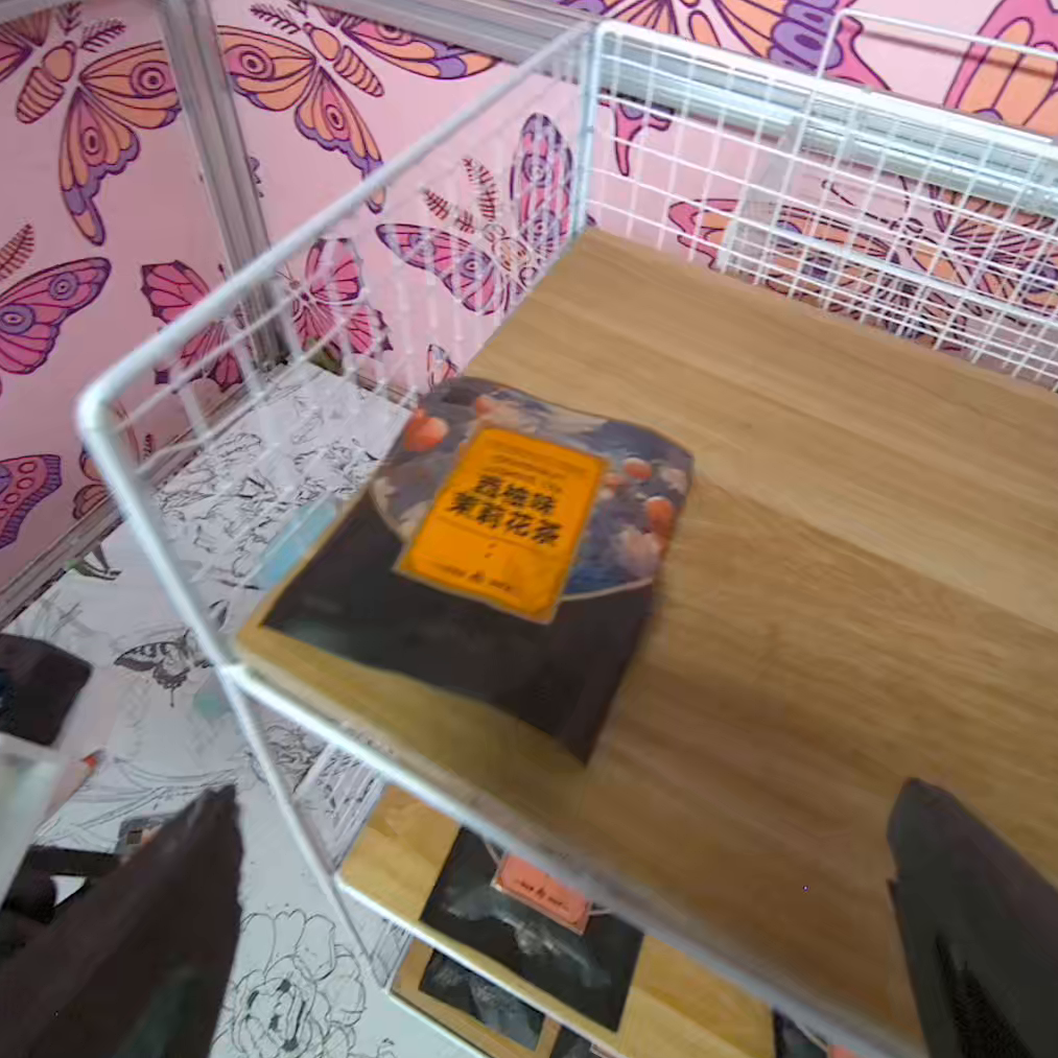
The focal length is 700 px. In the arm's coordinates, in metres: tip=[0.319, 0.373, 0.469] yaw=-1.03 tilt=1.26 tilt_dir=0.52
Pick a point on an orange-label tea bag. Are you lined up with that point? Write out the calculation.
Orange-label tea bag: pixel (491, 549)
Where the gripper would land if it went straight down: (555, 919)
Gap right in the image: about -0.017 m
Gap up in the image: about 0.067 m
Image right, in the arm's axes = (cos(yaw), sin(yaw)) = (cos(-1.03), sin(-1.03)) = (0.515, -0.857)
Image up, in the arm's axes = (-sin(yaw), cos(yaw)) = (0.857, 0.515)
Move = gap right * image right + gap up * image up = -0.017 * (0.515, -0.857) + 0.067 * (0.857, 0.515) = (0.049, 0.049) m
Goal = tip + move = (0.319, 0.373) + (0.049, 0.049) = (0.368, 0.422) m
Length of the move = sqrt(0.049^2 + 0.049^2) = 0.069 m
Lined up (within 0.02 m)? 0.069 >= 0.02, so no
